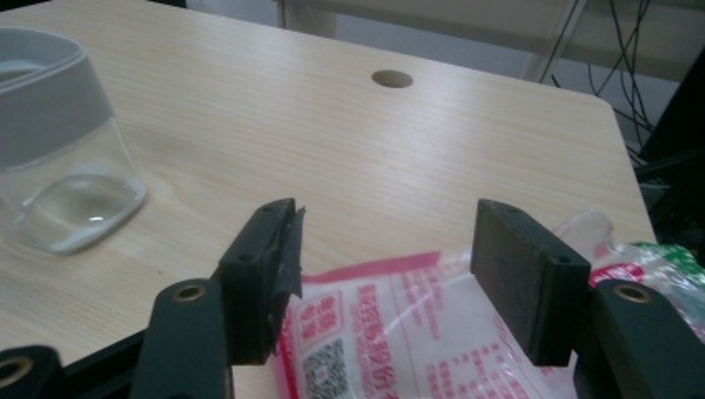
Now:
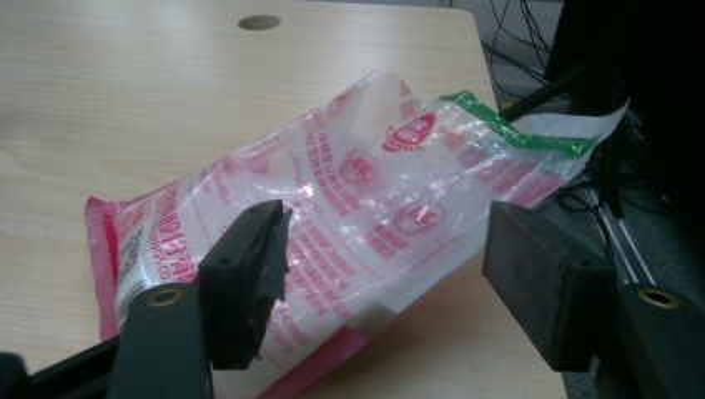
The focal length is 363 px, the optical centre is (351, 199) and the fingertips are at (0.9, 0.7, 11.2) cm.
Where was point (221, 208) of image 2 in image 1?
[431, 345]
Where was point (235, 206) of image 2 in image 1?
[441, 345]
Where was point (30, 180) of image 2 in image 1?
[187, 217]
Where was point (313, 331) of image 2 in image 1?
out of view
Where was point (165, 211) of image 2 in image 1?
[370, 333]
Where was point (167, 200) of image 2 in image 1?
[367, 314]
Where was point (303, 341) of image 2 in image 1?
out of view
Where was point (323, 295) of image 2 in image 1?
out of view
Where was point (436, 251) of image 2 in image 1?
out of view
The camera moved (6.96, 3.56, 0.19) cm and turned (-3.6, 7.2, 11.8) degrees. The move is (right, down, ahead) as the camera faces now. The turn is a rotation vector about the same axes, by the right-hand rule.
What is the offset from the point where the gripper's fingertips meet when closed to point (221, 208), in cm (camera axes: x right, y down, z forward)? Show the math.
In image 1: (431, 345)
Lens distortion: small
With the camera's turn undone = (431, 345) rotated by (3.6, -7.2, -11.8) degrees = (408, 302)
Disparity in x = 408 − 221 = 187 px
Pixels from centre = 408 − 351 = 57 px
Depth = (focal length × move right − pixels from centre × move ahead) ÷ disparity = (363 × 6.96 − 57 × 0.19) ÷ 187 = (2526.48 − 10.83) ÷ 187 = 2515.65 ÷ 187 = 13.5 cm
Right of the camera = (x − centre x) × depth ÷ focal length = (221 − 351) × 13.5 ÷ 363 = -4.8 cm
Down from the camera = (y − centre y) × depth ÷ focal length = (208 − 199) × 13.5 ÷ 363 = 0.3 cm
Offset = (right, down, depth) − fingertips = (-4.8, 0.3, 13.5) − (0.9, 0.7, 11.2) = (-5.7, -0.4, 2.3) cm
If I closed now, would that point be between the fingertips? no
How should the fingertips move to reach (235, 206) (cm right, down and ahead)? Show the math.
In image 1: (441, 345)
Lens distortion: small
With the camera's turn undone = (441, 345) rotated by (3.6, -7.2, -11.8) degrees = (417, 300)
Disparity in x = 417 − 235 = 182 px
Pixels from centre = 417 − 351 = 66 px
Depth = (focal length × move right − pixels from centre × move ahead) ÷ disparity = (363 × 6.96 − 66 × 0.19) ÷ 182 = (2526.48 − 12.54) ÷ 182 = 2513.94 ÷ 182 = 13.8 cm
Right of the camera = (x − centre x) × depth ÷ focal length = (235 − 351) × 13.8 ÷ 363 = -4.4 cm
Down from the camera = (y − centre y) × depth ÷ focal length = (206 − 199) × 13.8 ÷ 363 = 0.3 cm
Offset = (right, down, depth) − fingertips = (-4.4, 0.3, 13.8) − (0.9, 0.7, 11.2) = (-5.3, -0.4, 2.6) cm
If I closed now, would that point be between the fingertips? no
